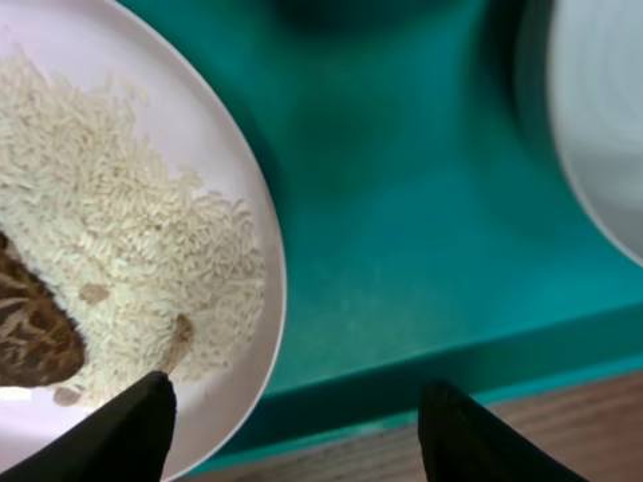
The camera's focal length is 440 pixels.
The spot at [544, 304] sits 15.9 cm from the camera.
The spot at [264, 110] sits 13.9 cm from the camera.
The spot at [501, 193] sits 14.7 cm from the camera.
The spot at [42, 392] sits 16.4 cm from the camera.
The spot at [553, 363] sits 15.5 cm from the camera.
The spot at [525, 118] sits 13.6 cm from the camera.
